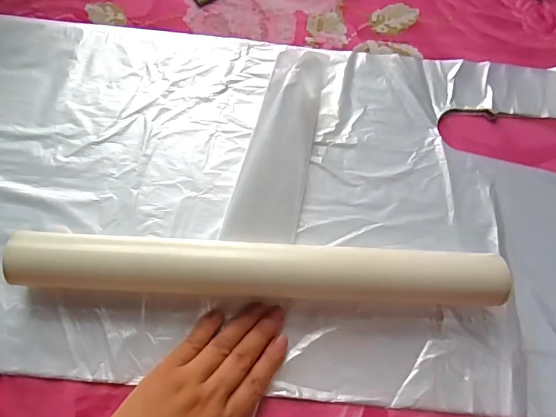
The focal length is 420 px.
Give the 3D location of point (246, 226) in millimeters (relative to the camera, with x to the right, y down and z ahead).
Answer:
(-26, 14, 341)

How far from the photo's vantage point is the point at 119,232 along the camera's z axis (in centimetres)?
33.5

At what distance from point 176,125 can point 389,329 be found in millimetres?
243

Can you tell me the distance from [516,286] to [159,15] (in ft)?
1.30

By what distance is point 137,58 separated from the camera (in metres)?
0.38

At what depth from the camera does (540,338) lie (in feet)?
1.13

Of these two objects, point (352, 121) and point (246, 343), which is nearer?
point (246, 343)

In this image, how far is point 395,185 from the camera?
370 mm

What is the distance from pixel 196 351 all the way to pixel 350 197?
0.17 meters

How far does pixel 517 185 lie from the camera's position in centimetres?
37.2

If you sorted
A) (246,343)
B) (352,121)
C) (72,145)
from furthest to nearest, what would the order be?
(352,121), (72,145), (246,343)

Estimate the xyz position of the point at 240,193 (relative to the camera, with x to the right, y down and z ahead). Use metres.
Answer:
(-0.031, -0.013, 0.342)

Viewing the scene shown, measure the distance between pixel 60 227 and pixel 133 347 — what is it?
0.368 feet

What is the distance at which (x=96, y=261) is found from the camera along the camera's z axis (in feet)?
1.01

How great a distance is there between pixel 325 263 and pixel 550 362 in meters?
0.19

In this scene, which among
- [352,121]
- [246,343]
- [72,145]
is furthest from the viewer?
[352,121]

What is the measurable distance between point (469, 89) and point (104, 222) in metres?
0.35

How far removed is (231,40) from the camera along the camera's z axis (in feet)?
1.29

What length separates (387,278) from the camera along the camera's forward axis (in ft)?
1.10

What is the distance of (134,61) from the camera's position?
0.38m

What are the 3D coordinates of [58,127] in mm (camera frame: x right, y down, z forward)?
(-190, -70, 350)

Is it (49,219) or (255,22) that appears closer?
(49,219)

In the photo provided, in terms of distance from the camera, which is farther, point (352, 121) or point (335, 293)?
point (352, 121)
